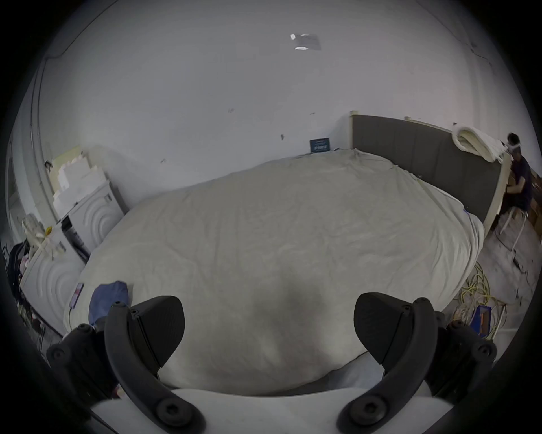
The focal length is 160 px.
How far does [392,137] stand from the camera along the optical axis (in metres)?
0.681

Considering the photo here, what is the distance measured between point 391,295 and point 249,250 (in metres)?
0.412

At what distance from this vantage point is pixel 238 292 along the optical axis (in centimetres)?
36.9

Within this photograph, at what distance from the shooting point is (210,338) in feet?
0.896

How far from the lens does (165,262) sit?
0.481 m

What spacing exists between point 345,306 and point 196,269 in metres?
0.424

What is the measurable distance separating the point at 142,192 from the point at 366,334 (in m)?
1.707

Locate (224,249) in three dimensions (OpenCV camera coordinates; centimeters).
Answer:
(-15.0, 10.4, 49.9)

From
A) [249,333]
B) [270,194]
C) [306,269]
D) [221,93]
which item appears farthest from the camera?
[221,93]

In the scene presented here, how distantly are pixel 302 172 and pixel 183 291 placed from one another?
32.25 inches

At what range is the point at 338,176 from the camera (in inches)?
30.20

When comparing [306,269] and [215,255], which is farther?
[215,255]

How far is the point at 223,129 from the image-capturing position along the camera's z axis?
105.0 cm

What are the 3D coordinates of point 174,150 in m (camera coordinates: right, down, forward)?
(-0.770, -0.535, 1.054)

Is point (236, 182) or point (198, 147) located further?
point (198, 147)

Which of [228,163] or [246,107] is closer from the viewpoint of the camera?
[246,107]

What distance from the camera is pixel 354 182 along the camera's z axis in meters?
0.693

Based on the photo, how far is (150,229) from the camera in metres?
0.684

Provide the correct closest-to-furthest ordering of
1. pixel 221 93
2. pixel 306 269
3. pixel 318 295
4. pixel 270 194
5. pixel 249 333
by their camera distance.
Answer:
pixel 249 333 < pixel 318 295 < pixel 306 269 < pixel 270 194 < pixel 221 93

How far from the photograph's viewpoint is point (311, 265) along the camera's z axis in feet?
1.308

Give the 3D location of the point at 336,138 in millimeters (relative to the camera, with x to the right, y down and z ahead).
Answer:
(562, -680, 1199)

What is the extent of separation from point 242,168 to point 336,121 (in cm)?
88.8

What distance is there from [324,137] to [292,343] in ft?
4.495
